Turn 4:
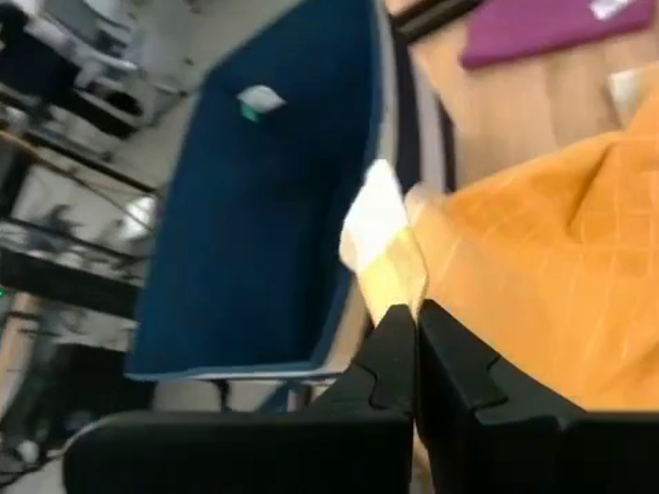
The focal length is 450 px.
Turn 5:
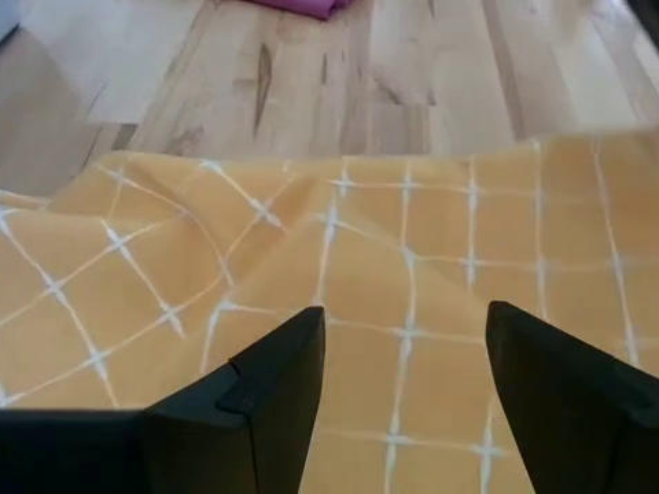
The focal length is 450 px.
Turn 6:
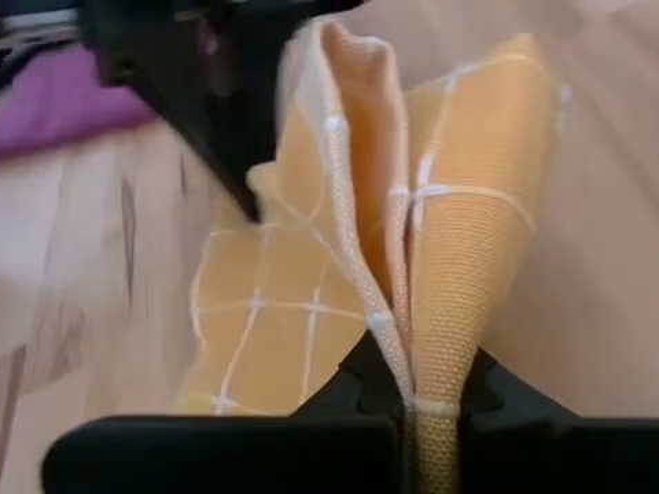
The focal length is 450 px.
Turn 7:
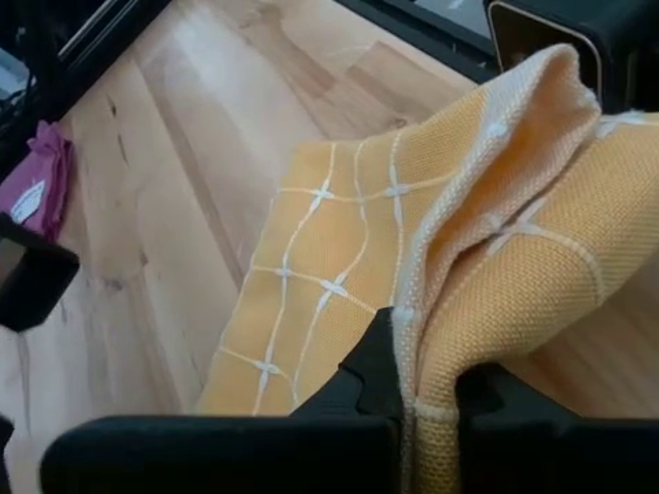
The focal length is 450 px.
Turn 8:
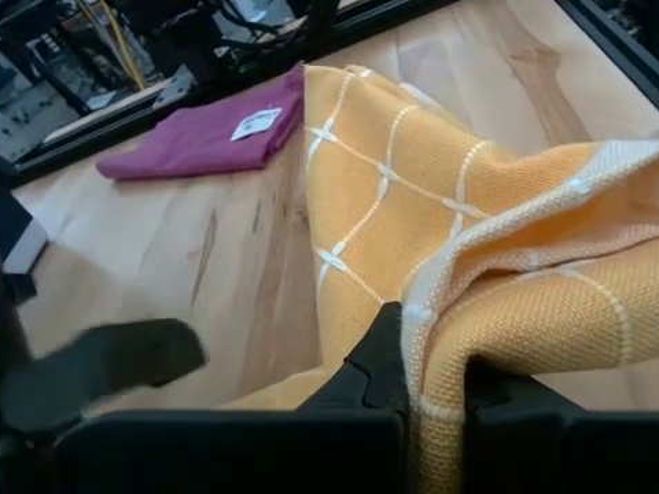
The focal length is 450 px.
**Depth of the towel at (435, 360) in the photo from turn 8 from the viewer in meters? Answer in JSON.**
{"estimate_m": 0.07}

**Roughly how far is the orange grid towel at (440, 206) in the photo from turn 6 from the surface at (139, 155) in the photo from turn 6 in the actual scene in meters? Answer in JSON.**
{"estimate_m": 0.26}

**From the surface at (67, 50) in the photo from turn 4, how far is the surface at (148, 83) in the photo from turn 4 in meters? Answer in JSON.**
{"estimate_m": 0.54}

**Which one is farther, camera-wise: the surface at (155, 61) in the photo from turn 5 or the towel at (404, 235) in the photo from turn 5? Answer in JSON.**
{"estimate": "surface at (155, 61) in the photo from turn 5"}

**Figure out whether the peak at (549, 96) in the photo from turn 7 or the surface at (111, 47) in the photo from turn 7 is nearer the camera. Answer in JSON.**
{"estimate": "peak at (549, 96) in the photo from turn 7"}

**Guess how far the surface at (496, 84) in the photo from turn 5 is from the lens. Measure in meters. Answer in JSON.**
{"estimate_m": 0.29}

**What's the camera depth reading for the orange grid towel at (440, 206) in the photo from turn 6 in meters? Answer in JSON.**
{"estimate_m": 0.09}

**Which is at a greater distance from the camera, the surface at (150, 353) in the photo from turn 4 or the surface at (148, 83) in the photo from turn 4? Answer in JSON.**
{"estimate": "surface at (148, 83) in the photo from turn 4"}

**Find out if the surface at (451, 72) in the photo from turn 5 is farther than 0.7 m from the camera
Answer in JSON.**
{"estimate": false}

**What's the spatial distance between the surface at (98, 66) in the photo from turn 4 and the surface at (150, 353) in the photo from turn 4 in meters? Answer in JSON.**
{"estimate_m": 3.55}

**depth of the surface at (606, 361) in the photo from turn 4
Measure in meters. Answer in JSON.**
{"estimate_m": 0.31}

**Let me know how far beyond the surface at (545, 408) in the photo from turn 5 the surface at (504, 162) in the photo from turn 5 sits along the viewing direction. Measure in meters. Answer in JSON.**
{"estimate_m": 0.15}

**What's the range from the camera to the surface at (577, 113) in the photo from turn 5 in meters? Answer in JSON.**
{"estimate_m": 0.27}

